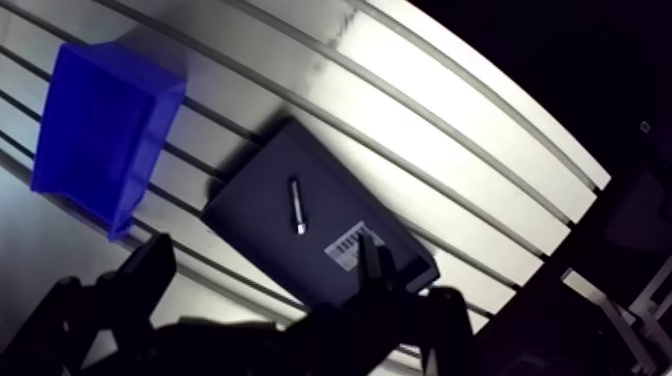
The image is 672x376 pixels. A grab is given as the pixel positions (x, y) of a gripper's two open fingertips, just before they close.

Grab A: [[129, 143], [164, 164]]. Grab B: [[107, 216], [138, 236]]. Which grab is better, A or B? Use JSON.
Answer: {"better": "A", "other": "off_balance"}

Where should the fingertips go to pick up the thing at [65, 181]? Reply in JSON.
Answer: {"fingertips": [[124, 145], [165, 175]]}

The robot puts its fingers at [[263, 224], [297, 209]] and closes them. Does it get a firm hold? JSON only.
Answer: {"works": false, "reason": "finger_hits_object"}

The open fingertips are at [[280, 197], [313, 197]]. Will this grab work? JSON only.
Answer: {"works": true}

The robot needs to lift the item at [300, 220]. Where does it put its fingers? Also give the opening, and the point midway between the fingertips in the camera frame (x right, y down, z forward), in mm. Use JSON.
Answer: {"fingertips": [[279, 205], [314, 202]], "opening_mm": 32, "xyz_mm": [-33, 5, 357]}

